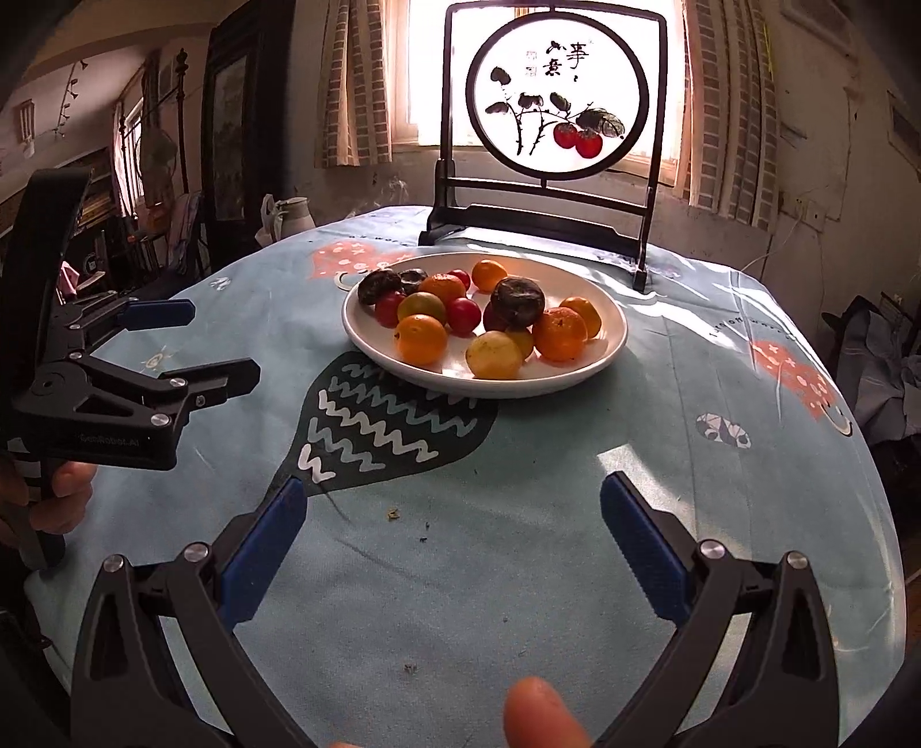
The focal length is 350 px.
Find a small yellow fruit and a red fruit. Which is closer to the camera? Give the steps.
Small yellow fruit: pixel (494, 357), depth ≈ 23.7 cm
Red fruit: pixel (461, 310), depth ≈ 30.0 cm
Comparison: 23.7 < 30.0
Answer: small yellow fruit
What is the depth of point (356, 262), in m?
0.465
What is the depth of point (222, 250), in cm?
154.7
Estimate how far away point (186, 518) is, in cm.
15.7
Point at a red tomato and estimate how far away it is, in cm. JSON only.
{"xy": [564, 133], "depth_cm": 42.5}
